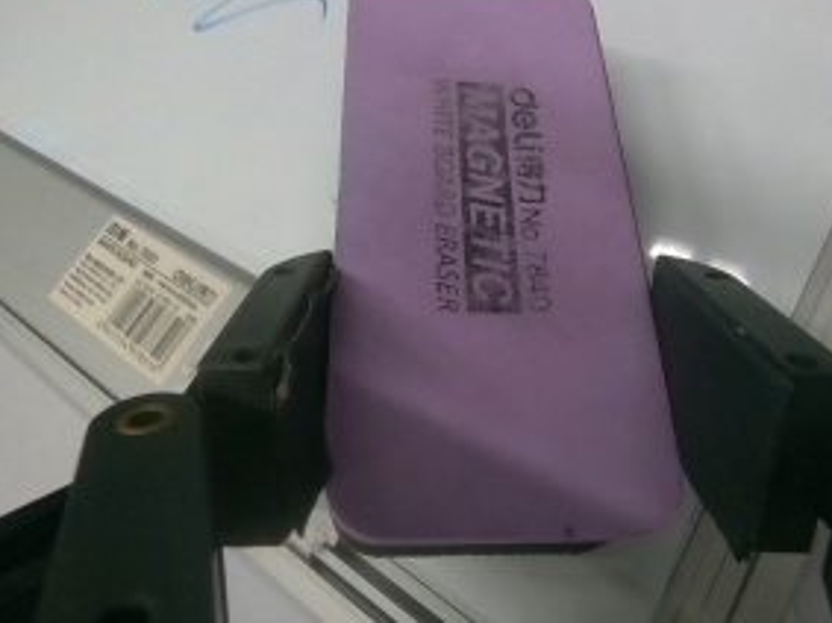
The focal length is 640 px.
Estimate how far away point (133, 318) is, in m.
0.17
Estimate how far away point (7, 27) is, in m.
0.28
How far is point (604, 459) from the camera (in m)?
0.08
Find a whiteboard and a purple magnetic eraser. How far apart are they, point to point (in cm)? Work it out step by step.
Whiteboard: at (133, 36), depth ≈ 24.2 cm
Purple magnetic eraser: at (501, 424), depth ≈ 8.5 cm
Difference in the image plane ≈ 16.3 cm
Depth difference = 24.2 - 8.5 = 15.7 cm
Total distance = sqrt(difference in the image plane^2 + depth difference^2) = sqrt(16.3^2 + 15.7^2) = 22.6 cm
